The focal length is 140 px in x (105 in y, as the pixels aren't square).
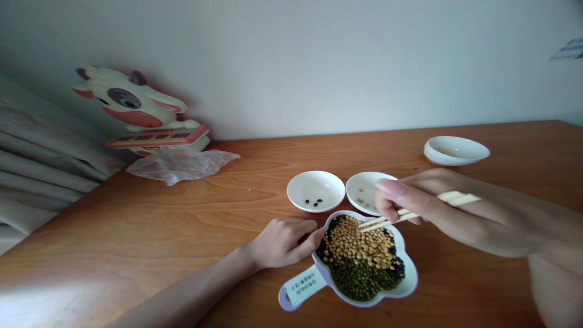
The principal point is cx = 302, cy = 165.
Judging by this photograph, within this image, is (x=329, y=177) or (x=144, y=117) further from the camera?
(x=144, y=117)

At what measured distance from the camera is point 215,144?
0.545m

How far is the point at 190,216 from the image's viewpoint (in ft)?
1.050

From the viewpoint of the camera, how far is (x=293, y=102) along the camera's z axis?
1.105 meters

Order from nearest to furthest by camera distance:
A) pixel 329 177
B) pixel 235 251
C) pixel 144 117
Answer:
pixel 235 251
pixel 329 177
pixel 144 117

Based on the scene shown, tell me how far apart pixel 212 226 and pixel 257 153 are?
0.945 feet

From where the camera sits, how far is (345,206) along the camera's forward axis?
28.0 cm

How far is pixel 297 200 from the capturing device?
0.315m

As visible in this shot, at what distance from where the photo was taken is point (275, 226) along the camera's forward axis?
239 mm

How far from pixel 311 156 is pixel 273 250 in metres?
0.316

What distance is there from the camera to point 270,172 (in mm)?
404

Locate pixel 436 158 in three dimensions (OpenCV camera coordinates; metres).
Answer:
(0.338, -0.022, 0.357)

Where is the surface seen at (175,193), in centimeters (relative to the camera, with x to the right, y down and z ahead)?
(-34.1, 10.1, 38.0)

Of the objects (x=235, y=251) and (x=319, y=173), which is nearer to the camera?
(x=235, y=251)

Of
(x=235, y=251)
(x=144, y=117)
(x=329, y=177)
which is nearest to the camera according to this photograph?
(x=235, y=251)

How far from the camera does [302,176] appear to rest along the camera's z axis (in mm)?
318

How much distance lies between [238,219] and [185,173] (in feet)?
0.844

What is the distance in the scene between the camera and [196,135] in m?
0.436

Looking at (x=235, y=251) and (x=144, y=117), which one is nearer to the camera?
(x=235, y=251)

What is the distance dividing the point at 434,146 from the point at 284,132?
96.7 centimetres

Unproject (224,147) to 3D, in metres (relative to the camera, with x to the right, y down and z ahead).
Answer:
(-0.288, -0.085, 0.525)

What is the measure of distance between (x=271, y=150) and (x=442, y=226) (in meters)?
0.460

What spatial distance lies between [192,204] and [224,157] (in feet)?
0.607
